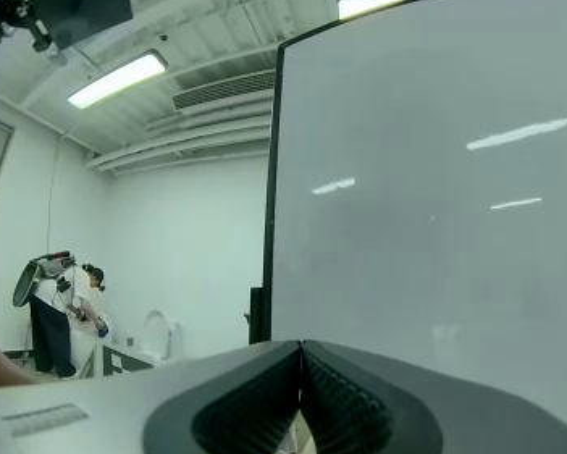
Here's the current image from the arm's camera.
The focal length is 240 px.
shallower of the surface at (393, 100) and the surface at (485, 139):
the surface at (485, 139)
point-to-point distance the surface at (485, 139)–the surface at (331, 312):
0.326 m
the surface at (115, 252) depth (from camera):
3.180 m
